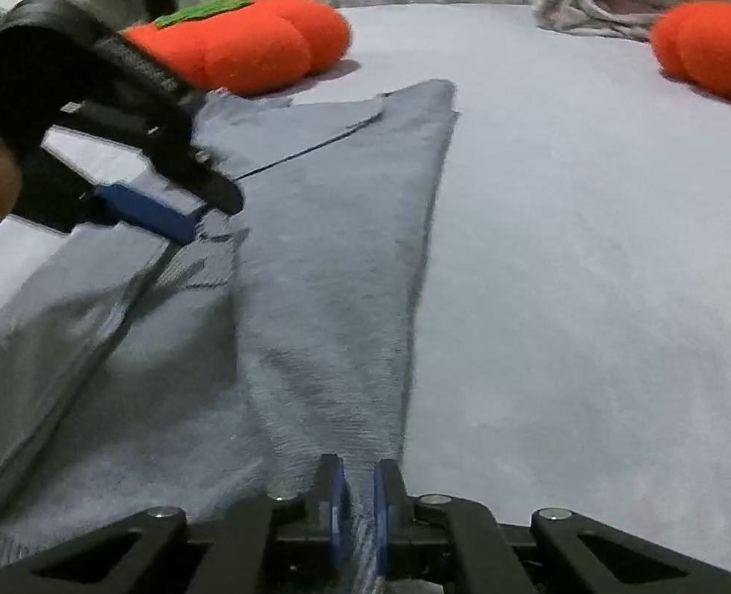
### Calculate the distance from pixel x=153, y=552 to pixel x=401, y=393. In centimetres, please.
Looks like 13.7 centimetres.

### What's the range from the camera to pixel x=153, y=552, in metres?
Approximately 0.069 metres.

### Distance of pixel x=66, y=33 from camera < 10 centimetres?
No

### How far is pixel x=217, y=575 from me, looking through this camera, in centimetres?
Pixel x=217, y=575 sits about 6.5 centimetres away.

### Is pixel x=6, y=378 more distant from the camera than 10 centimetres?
Yes

